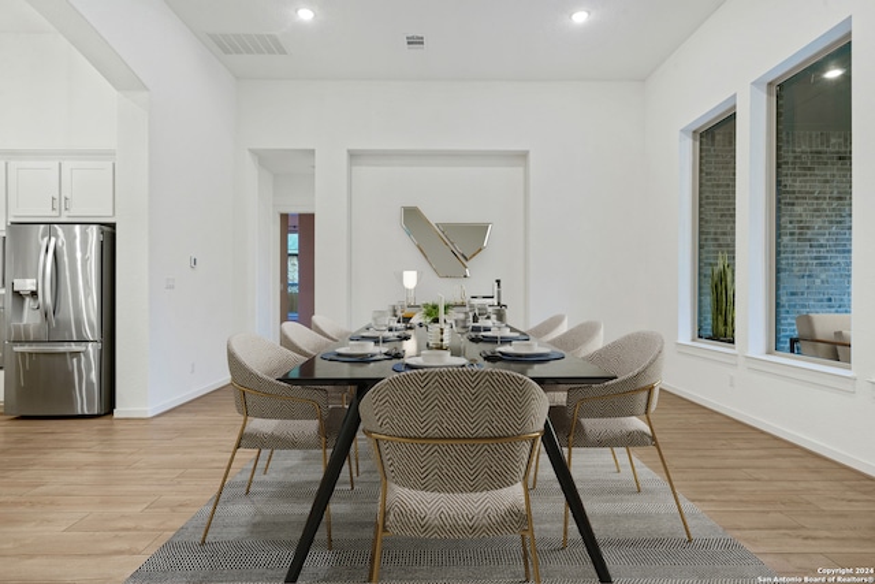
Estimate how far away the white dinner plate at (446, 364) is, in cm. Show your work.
Opposite edges: (404, 362), (468, 362)
Real span ≈ 22.2 cm
Span in pixels = 468 - 404 = 64 px
Focal length ≈ 550 px
Depth = focal length · real span / span in pixels = 550 · 22.2 / 64 = 190.8 cm
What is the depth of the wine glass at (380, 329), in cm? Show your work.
Opposite edges: (380, 310), (379, 350)
Real span ≈ 21.8 cm
Span in pixels = √((380 - 379)² + (350 - 310)²) = 40 px
Depth = focal length · real span / span in pixels = 550 · 21.8 / 40 = 299.8 cm
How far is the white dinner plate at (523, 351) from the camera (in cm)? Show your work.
Opposite edges: (495, 350), (552, 350)
Real span ≈ 22.7 cm
Span in pixels = 552 - 495 = 57 px
Depth = focal length · real span / span in pixels = 550 · 22.7 / 57 = 219.0 cm
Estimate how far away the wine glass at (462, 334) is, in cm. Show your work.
Opposite edges: (461, 308), (462, 357)
Real span ≈ 25.0 cm
Span in pixels = √((462 - 461)² + (357 - 308)²) = 49 px
Depth = focal length · real span / span in pixels = 550 · 25.0 / 49 = 280.6 cm
